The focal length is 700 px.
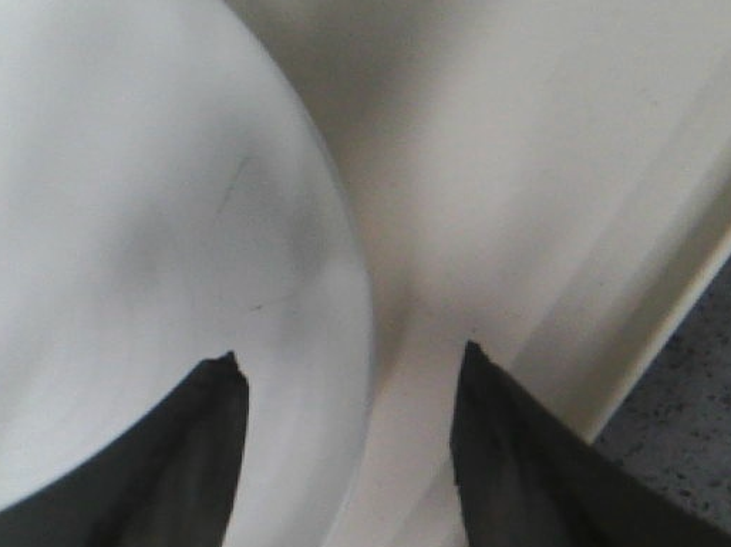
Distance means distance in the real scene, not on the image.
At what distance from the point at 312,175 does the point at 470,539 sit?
74 mm

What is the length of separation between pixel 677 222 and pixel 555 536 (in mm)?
82

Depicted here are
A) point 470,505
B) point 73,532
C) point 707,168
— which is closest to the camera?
point 73,532

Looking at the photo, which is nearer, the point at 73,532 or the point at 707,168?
the point at 73,532

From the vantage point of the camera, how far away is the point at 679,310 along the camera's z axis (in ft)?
0.472

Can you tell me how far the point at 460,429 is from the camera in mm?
124

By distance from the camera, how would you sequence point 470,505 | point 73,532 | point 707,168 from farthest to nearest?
1. point 707,168
2. point 470,505
3. point 73,532

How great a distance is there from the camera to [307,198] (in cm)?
14.4

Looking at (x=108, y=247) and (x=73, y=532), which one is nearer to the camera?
(x=73, y=532)

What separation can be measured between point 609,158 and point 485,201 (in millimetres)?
26

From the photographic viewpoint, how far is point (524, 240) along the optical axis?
14.7 cm

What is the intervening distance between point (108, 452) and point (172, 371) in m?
0.066

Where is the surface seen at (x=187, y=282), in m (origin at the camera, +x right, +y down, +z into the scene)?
(-0.039, 0.002, 0.150)

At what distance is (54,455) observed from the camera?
6.36 inches

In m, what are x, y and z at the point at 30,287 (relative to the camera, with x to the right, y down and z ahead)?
(-0.075, 0.003, 0.155)

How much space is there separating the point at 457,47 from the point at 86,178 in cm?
8.3

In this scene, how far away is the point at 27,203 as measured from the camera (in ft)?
0.498

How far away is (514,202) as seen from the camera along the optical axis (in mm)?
146

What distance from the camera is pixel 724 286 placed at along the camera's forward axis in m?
0.144

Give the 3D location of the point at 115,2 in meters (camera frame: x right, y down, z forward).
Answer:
(-0.050, -0.054, 0.137)

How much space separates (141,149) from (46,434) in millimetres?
70

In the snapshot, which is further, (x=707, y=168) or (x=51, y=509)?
(x=707, y=168)

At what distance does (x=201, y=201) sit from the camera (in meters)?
0.147
